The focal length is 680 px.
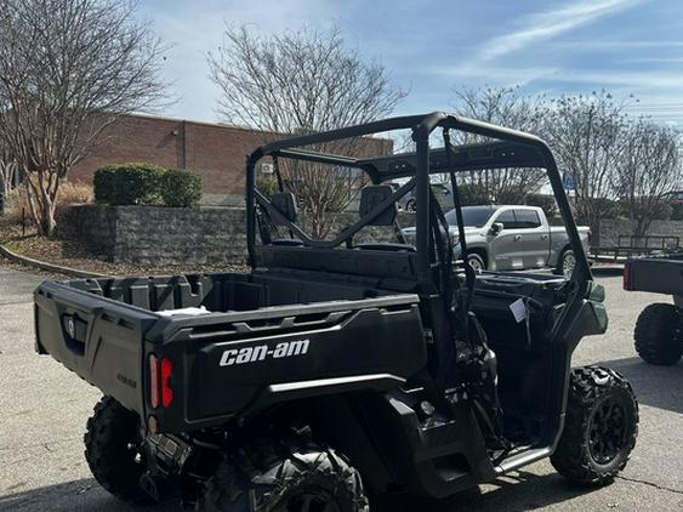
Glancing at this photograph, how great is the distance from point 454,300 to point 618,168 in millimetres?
22053

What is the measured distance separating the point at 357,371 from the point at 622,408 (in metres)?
2.19

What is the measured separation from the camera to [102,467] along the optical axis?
3.74 m

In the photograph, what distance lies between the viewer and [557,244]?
15.4 m

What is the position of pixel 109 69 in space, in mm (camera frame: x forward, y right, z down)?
(15281, -5196, -4175)

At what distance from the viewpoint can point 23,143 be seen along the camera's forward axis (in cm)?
1546

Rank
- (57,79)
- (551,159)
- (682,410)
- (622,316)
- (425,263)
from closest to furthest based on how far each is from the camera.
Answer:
(425,263)
(551,159)
(682,410)
(622,316)
(57,79)

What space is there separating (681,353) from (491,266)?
6413 mm

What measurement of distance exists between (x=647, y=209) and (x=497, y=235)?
41.7ft

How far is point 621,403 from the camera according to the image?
4.17 meters

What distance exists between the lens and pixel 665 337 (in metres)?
7.43

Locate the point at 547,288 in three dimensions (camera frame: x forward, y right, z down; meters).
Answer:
(4.02, 1.22, 0.19)

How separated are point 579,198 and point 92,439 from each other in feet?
74.3

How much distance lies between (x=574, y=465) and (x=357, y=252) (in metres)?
1.78

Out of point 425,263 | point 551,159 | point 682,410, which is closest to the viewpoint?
point 425,263

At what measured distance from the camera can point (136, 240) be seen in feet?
46.6

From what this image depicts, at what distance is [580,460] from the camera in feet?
12.9

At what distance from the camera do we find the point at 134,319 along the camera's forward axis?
2508 millimetres

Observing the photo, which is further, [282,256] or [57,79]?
[57,79]

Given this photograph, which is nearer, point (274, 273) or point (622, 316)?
point (274, 273)

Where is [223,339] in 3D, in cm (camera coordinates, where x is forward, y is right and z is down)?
(247, -43, 30)

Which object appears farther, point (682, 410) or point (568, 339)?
point (682, 410)

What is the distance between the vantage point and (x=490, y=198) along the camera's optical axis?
1895cm
